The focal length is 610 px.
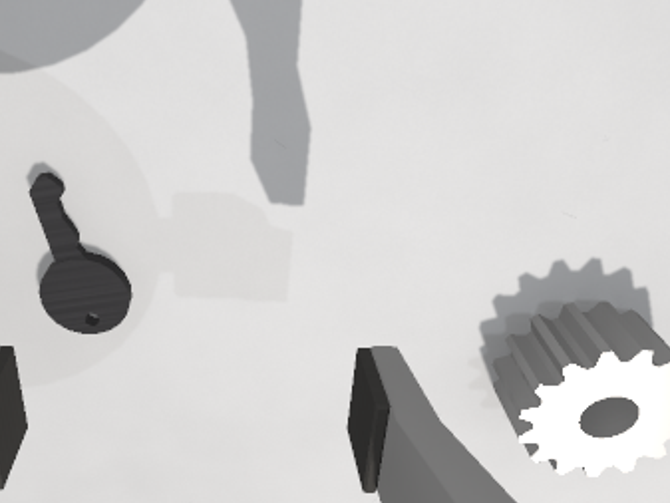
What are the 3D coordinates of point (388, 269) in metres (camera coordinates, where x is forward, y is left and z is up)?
(0.156, -0.013, -0.004)

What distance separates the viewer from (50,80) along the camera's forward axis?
121 mm

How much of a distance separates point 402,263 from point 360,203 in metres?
0.020

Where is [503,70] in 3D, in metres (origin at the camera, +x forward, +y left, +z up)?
(0.134, -0.034, 0.038)

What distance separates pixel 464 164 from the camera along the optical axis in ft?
0.471

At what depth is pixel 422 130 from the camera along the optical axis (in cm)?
13.8

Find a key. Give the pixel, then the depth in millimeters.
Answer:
[76, 269], 141 millimeters

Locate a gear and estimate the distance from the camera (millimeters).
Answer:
(587,372), 154 millimeters

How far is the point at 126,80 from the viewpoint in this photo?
123 millimetres

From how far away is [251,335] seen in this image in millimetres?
162

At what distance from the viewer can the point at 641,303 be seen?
170 mm

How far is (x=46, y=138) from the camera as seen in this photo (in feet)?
0.417

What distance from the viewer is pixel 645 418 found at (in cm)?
16.3

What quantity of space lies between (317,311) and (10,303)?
81 mm
